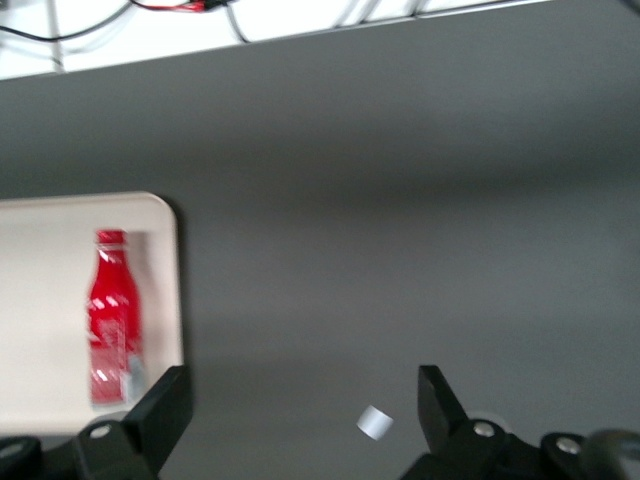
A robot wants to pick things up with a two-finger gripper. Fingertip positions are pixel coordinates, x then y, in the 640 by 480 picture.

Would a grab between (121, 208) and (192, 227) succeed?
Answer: No

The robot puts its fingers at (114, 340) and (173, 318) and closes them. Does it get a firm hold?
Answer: No

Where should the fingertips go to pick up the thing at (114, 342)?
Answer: [[84, 306], [159, 293]]

